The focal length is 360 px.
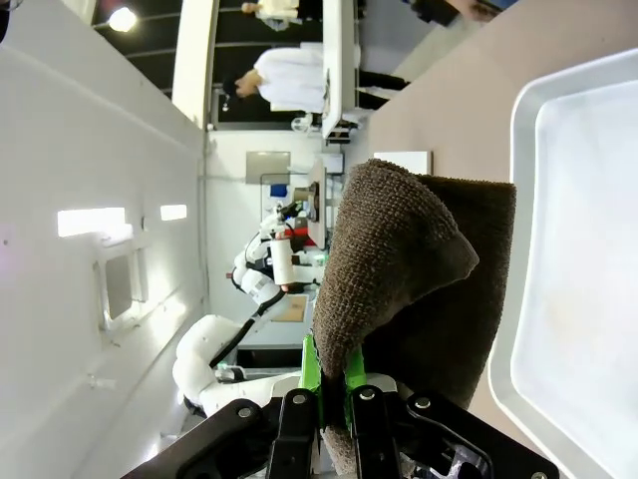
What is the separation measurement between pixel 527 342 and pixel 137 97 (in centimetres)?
392.0

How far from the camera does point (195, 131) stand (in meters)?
5.630

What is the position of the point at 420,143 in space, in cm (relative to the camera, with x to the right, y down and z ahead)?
(19.9, -20.4, 68.5)

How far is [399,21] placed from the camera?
2.947 m

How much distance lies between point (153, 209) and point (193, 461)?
4190 millimetres

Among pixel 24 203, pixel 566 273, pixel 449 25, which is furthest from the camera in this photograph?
pixel 449 25

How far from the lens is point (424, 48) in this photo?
96.70 inches

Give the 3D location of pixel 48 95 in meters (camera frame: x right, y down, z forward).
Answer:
(-1.751, -0.975, 1.739)

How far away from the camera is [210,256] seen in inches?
241.29

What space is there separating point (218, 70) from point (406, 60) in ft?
14.880

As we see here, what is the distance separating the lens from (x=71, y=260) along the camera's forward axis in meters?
2.133

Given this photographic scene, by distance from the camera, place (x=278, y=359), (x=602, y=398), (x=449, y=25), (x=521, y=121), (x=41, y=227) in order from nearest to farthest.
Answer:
(x=602, y=398), (x=521, y=121), (x=41, y=227), (x=449, y=25), (x=278, y=359)

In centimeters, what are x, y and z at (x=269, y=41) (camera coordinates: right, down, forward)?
(-94.5, -388.3, 613.6)

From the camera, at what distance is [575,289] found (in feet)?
0.928

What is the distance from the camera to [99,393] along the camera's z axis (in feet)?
7.407

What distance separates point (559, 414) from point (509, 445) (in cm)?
30.7

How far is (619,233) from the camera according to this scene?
227 mm

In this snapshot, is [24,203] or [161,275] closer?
[24,203]

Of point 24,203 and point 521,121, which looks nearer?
point 521,121

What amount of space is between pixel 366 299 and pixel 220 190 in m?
6.338

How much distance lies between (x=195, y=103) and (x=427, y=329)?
6520mm

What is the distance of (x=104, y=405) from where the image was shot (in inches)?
90.78

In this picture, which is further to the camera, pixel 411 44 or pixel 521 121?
pixel 411 44
